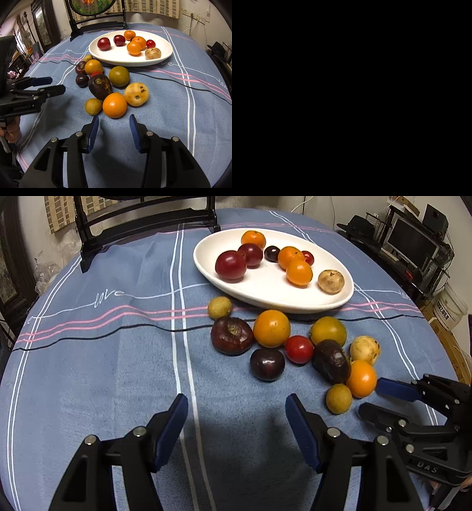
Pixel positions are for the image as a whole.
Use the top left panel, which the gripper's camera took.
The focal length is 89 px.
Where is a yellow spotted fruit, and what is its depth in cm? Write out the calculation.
Position in the image: (136, 94)
Edge pixels: (131, 83), (142, 104)
Span in the image = √((142 − 131)² + (104 − 83)²) = 24 px
True span ≈ 3.6 cm
Depth = focal length × true span / span in the image = 89 × 3.6 / 24 = 13.4 cm
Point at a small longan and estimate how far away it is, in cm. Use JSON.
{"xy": [93, 106], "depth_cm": 13.2}
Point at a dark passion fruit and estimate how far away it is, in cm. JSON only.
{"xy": [100, 87], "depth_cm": 13.3}
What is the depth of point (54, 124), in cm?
13.8
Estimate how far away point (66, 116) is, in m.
0.14
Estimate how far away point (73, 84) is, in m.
0.19
